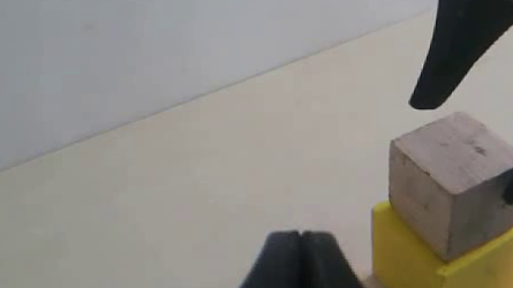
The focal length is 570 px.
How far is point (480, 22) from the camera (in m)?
0.268
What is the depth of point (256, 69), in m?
0.725
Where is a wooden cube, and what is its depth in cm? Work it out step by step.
Location: (452, 168)
Endpoints: (429, 124), (489, 238)
Apparent span = √((489 - 429)² + (238 - 124)²) = 129 px
True span ≈ 6.8 cm
Depth = focal length · true span / apparent span = 570 · 6.8 / 129 = 30.0 cm
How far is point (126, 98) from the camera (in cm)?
65.3
